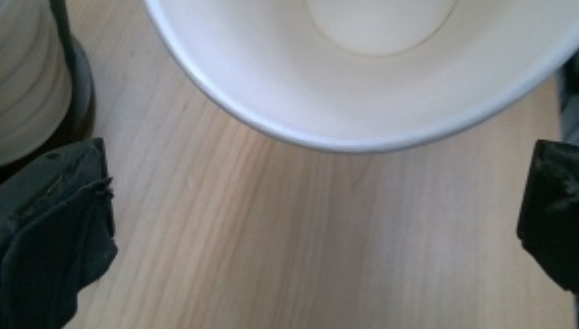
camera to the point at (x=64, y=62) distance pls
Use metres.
0.185 m

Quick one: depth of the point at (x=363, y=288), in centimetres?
20.5 cm

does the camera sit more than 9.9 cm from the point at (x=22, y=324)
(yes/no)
no

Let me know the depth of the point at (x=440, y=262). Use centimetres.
22.1 cm

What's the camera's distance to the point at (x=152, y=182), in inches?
7.8 in

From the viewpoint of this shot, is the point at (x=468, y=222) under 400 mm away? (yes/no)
yes

